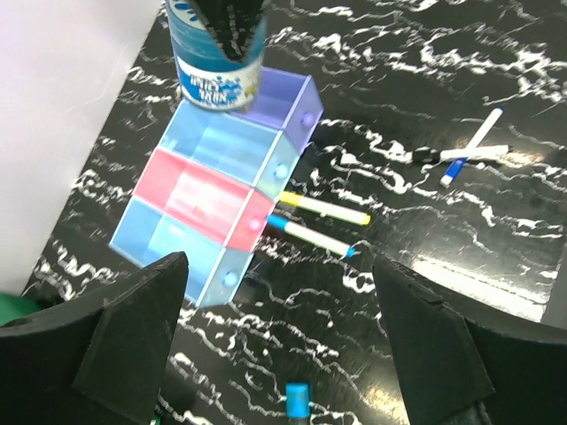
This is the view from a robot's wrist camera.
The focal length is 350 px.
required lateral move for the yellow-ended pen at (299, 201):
right
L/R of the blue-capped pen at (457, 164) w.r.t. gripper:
right
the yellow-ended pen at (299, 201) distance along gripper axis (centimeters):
22.9
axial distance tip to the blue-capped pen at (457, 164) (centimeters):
22.4
